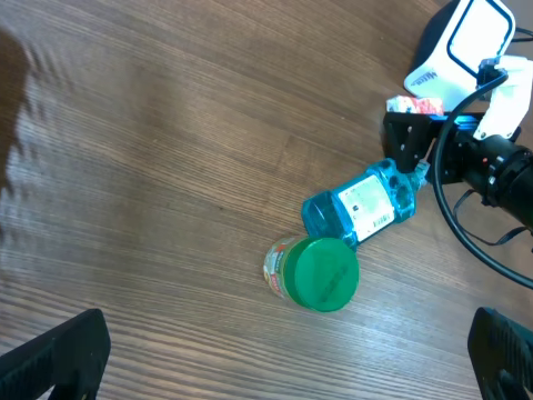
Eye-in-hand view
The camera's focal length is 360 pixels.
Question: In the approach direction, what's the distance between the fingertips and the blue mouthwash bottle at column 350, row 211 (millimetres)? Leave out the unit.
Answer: 273

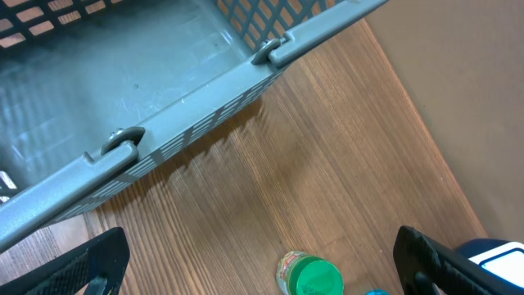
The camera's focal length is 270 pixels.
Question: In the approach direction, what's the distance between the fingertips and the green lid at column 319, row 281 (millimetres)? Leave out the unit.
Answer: 155

